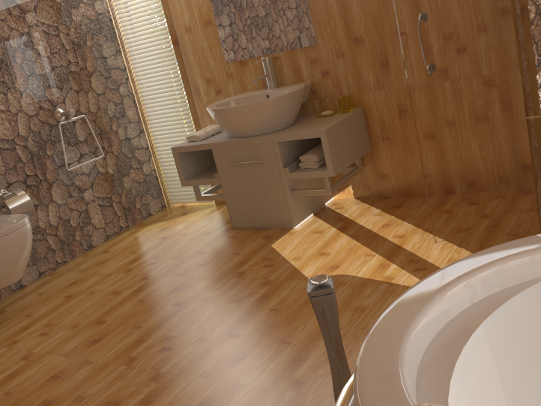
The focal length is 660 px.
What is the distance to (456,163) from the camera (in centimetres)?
312

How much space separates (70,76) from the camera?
441 centimetres

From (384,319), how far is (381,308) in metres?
1.59

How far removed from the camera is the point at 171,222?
185 inches

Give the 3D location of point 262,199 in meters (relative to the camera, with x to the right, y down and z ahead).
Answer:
(-0.05, -0.02, 4.00)

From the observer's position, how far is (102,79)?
4.63 metres

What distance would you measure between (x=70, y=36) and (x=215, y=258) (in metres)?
1.87

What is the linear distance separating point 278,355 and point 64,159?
2.30 m

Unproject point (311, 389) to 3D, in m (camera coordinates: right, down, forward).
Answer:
(0.14, 0.64, 2.28)

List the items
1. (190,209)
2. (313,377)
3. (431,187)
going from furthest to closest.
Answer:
(190,209)
(431,187)
(313,377)

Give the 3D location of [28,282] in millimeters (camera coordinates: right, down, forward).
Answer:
(-1494, 491, 4087)

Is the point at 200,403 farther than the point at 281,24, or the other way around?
the point at 281,24

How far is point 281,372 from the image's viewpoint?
2432 mm

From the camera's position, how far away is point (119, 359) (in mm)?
2841

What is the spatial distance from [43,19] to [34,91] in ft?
1.60

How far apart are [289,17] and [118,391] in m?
2.46

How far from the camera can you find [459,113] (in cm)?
308

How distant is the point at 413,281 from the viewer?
2.90 metres

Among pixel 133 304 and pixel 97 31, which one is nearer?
pixel 133 304

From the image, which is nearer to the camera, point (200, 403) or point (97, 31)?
point (200, 403)

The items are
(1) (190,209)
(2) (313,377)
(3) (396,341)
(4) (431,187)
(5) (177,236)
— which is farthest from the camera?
(1) (190,209)

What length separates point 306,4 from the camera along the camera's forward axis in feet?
12.9

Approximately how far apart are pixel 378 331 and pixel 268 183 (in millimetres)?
2824
